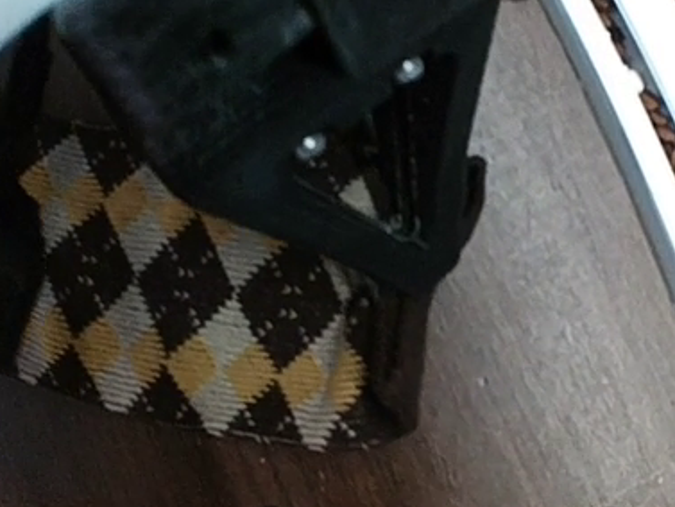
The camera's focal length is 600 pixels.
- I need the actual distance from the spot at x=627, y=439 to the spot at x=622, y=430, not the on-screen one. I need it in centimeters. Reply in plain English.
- Best guess: 0.3 cm.
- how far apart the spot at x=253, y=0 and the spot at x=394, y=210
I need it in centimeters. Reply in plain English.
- About 6.7 cm.
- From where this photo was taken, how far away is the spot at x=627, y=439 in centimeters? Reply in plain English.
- Roughly 14.7 cm.
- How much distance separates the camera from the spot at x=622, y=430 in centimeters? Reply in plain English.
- I'd estimate 14.7 cm.
